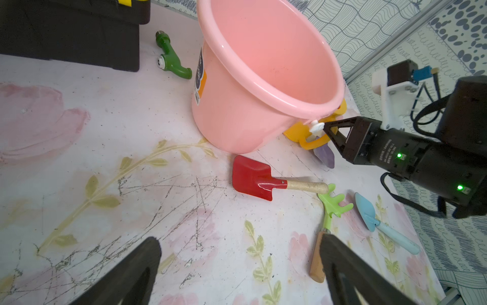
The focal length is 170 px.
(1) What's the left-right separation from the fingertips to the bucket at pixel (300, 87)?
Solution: 4.2 inches right
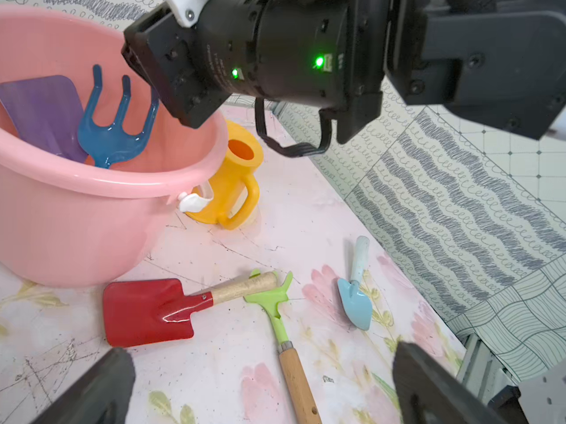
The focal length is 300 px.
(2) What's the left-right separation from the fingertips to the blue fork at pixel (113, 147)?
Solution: 6.4 inches left
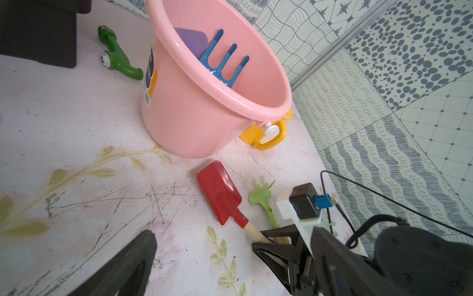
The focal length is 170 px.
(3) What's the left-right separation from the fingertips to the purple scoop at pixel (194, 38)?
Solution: 2.6 inches left
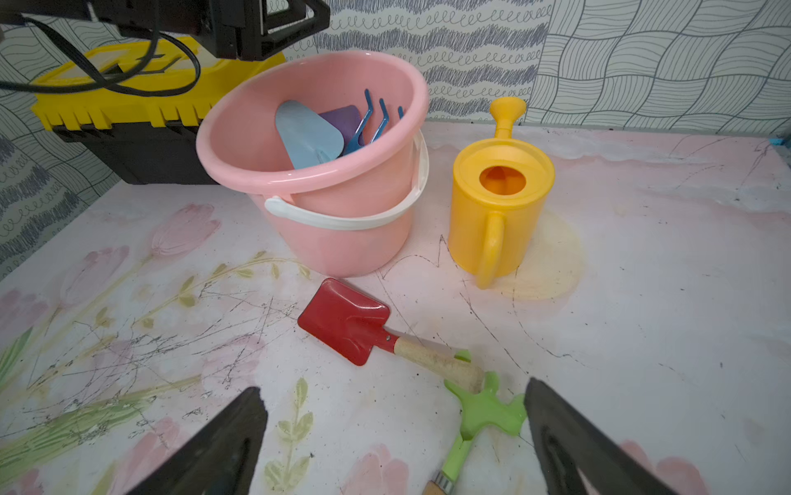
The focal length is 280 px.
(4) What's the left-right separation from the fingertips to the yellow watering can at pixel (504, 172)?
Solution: 4.3 inches right
